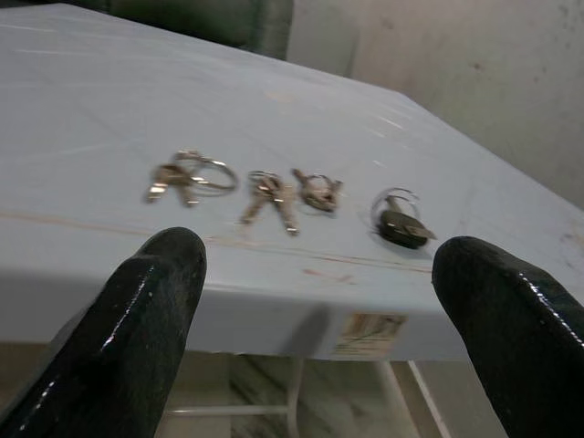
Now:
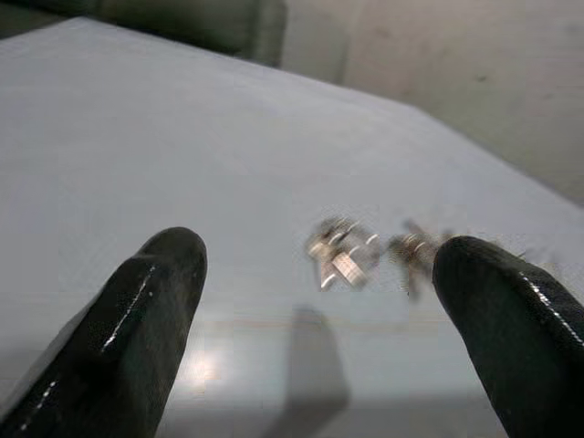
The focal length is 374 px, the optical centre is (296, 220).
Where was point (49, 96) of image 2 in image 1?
out of view
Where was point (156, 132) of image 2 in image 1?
[62, 90]
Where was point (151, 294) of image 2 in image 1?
on the gripper
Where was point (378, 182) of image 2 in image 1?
[285, 145]
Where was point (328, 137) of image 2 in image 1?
[263, 108]
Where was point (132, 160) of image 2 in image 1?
[13, 105]
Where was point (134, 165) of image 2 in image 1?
[11, 109]
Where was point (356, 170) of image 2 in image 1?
[269, 134]
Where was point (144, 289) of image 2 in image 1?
on the gripper
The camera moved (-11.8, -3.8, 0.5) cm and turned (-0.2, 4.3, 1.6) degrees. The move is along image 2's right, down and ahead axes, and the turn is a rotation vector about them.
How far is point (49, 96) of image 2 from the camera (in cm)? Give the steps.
Same point in image 1: out of view, so can't triangulate
Estimated depth ~ 30.2 cm
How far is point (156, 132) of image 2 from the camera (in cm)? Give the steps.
Same point in image 1: (62, 90)
Lens distortion: small
Corrected for the turn = (62, 90) rotated by (0.2, -4.3, -1.6) degrees = (17, 89)
Shift in x = 17 - 156 = -139 px
Pixels from centre = 17 - 296 = -279 px
Depth = (focal length * move right - pixels from centre * move ahead) / shift = (374 * (-11.8) - (-279) * 0.5) / (-139) = (-4413.2 - (-139.5)) / (-139) = -4273.7 / (-139) = 30.7 cm
